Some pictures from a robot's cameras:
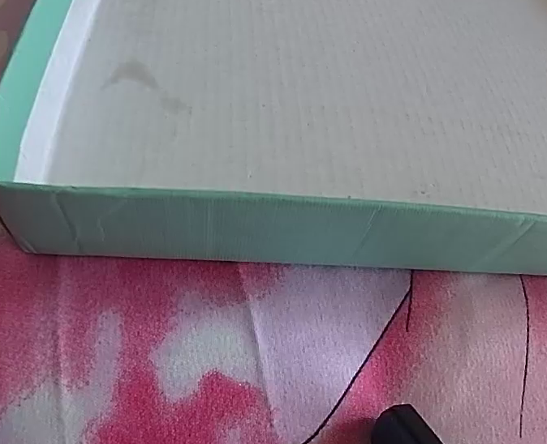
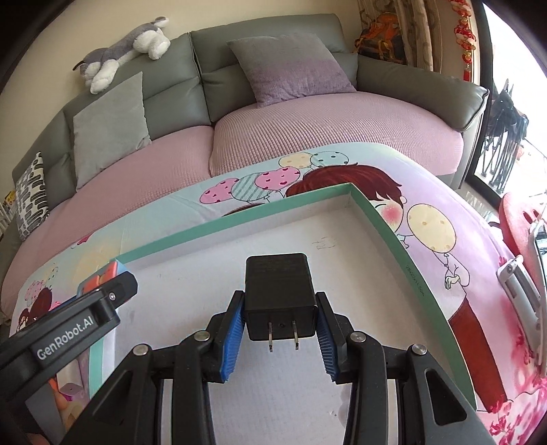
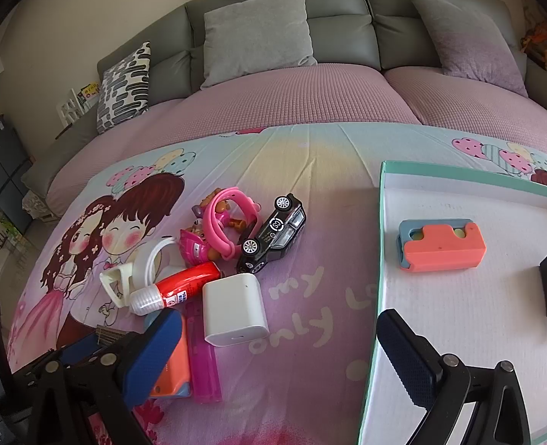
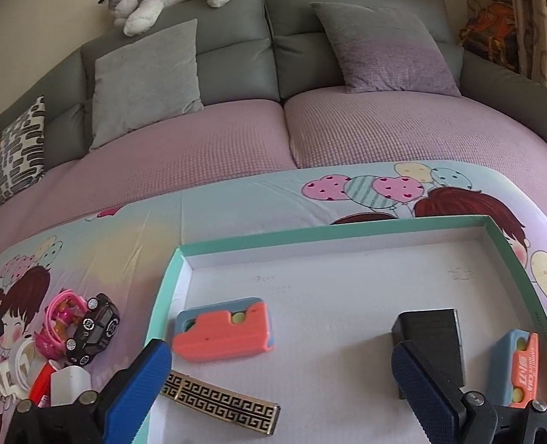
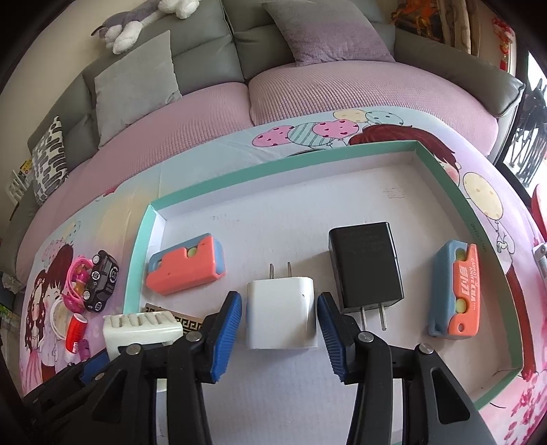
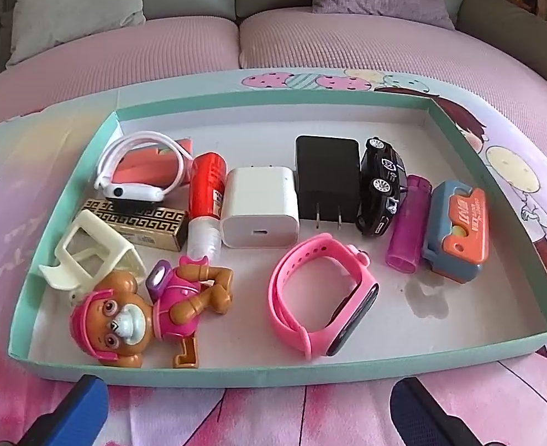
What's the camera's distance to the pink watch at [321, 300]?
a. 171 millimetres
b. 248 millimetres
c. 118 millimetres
a. 171 millimetres

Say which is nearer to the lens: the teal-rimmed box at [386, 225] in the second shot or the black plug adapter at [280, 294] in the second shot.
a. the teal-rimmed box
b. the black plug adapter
b. the black plug adapter

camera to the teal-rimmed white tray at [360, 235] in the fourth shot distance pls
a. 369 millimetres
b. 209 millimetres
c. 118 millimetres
b. 209 millimetres

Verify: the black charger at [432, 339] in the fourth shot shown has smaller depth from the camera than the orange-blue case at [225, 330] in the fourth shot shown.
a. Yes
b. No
a. Yes

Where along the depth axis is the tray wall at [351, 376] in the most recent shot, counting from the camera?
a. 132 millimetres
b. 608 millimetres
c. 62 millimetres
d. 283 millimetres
a. 132 millimetres

